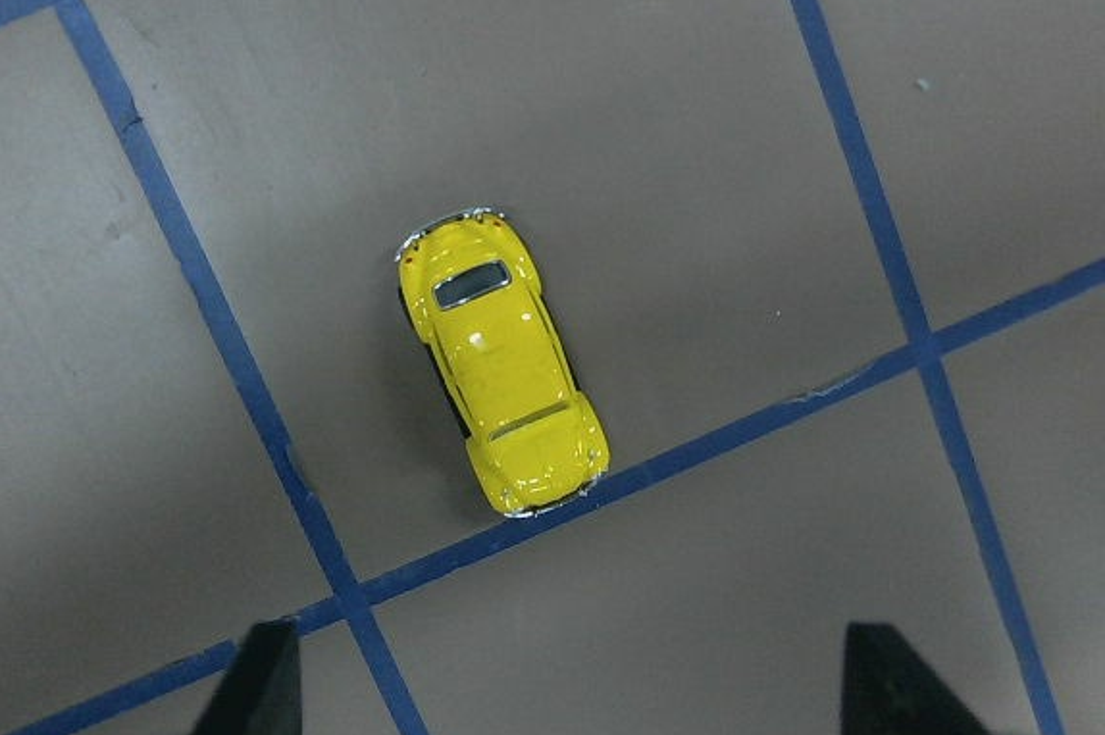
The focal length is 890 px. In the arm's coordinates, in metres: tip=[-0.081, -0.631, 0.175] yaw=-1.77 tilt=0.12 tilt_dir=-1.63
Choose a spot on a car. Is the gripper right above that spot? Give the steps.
Car: at (470, 279)
Spot straight below the gripper: (484, 452)
Error right in the image ≈ -0.004 m
Error up in the image ≈ 0.060 m
Image right, in the arm's axes = (cos(yaw), sin(yaw)) = (cos(-1.77), sin(-1.77)) = (-0.198, -0.980)
Image up, in the arm's axes = (-sin(yaw), cos(yaw)) = (0.980, -0.198)
Move = error right × image right + error up × image up = -0.004 × (-0.198, -0.980) + 0.060 × (0.980, -0.198) = (0.060, -0.008) m
New position = tip + move = (-0.081, -0.631) + (0.060, -0.008) = (-0.021, -0.639) m
Distance to move = √(0.060² + (-0.008)²) = 0.061 m
Lined up (within 0.02 m)? 0.061 ≥ 0.02, so no
